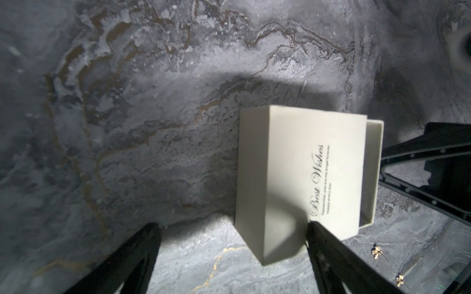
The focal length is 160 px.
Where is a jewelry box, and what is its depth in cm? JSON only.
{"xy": [301, 165], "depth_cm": 8.4}
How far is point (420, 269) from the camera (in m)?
0.218
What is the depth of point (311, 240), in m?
0.091
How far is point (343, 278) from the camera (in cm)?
6.7
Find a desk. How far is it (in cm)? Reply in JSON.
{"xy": [128, 128], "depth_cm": 8.1}
